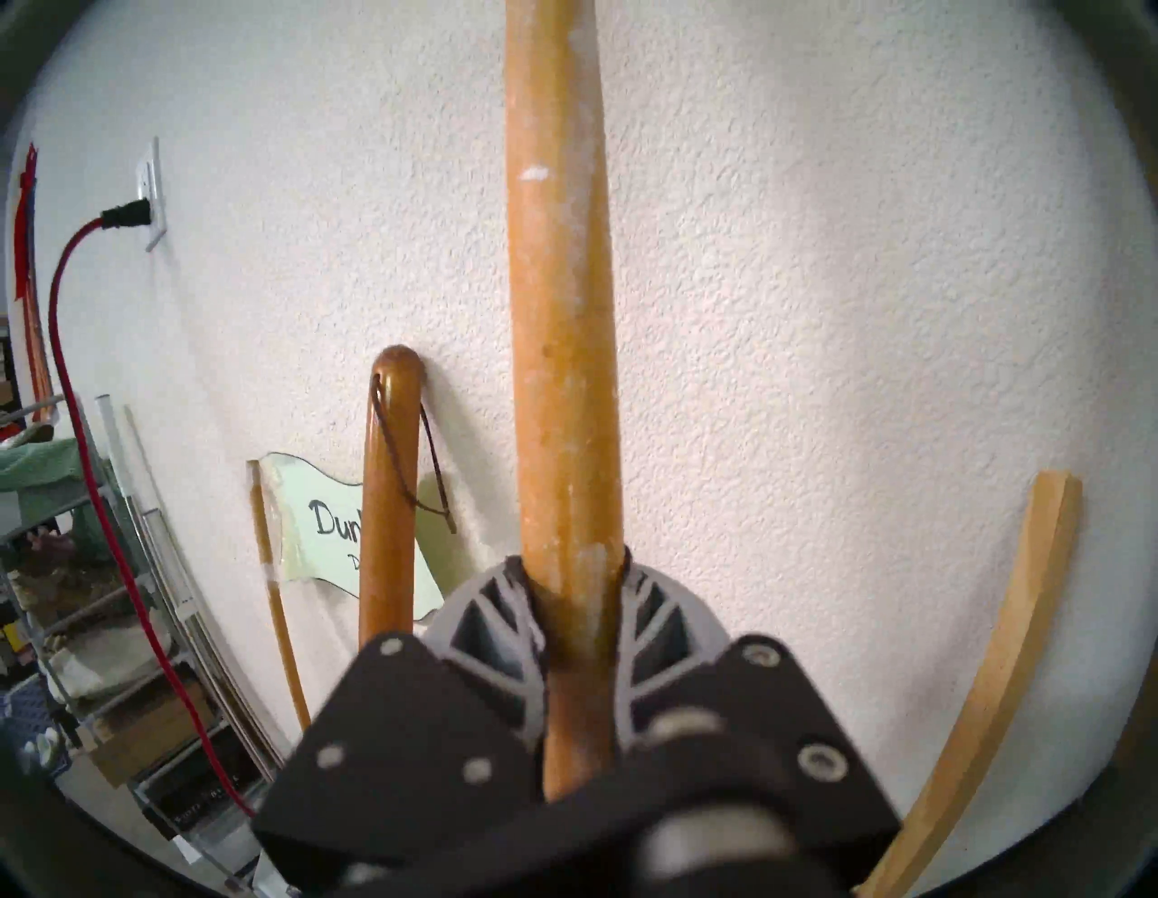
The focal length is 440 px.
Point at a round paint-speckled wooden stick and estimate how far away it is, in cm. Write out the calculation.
Pixel: (557, 163)
Endpoints: (514, 399), (617, 395)
Size in the image = sqrt((617 - 514)^2 + (399 - 395)^2) = 103 px
Real size ≈ 2.2 cm
Distance from the camera = focal length * real size / size in the image = 440 * 2.2 / 103 = 9.4 cm
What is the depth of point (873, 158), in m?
0.16
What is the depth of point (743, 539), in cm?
23.2
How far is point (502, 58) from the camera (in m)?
0.20
